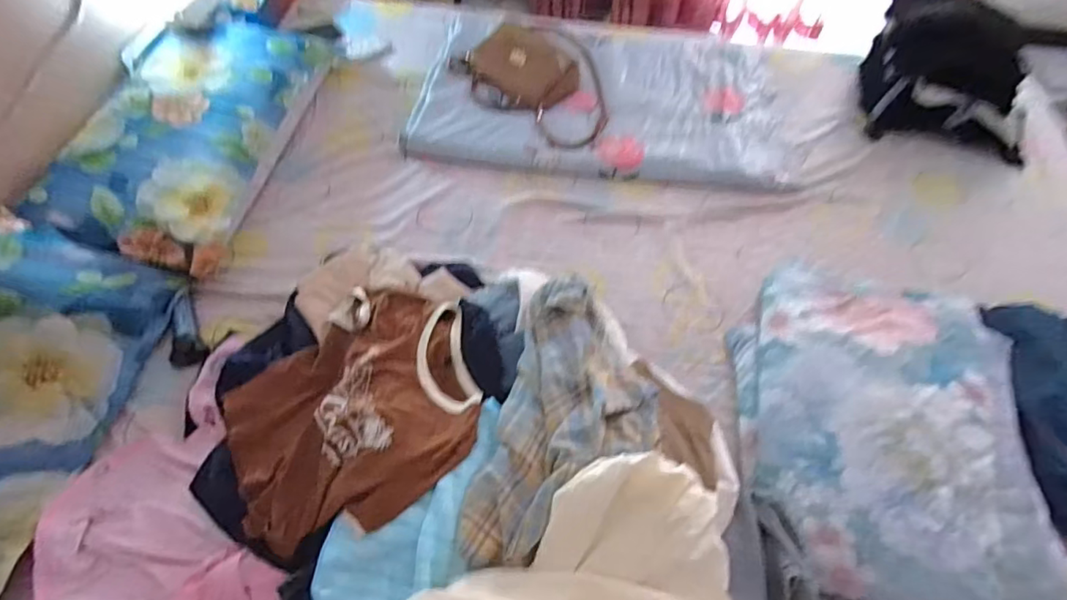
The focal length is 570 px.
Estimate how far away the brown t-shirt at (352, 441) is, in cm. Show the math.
Opposite edges: (240, 494), (460, 320)
Real size ≈ 43.4 cm
Size in the image = √((460 - 240)² + (494 - 320)²) = 280 px
Distance = focal length · real size / size in the image = 570 · 43.4 / 280 = 88.3 cm
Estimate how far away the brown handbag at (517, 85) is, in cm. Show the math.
Opposite edges: (449, 57), (595, 140)
Real size ≈ 41.4 cm
Size in the image = √((595 - 449)² + (140 - 57)²) = 168 px
Distance = focal length · real size / size in the image = 570 · 41.4 / 168 = 140.5 cm
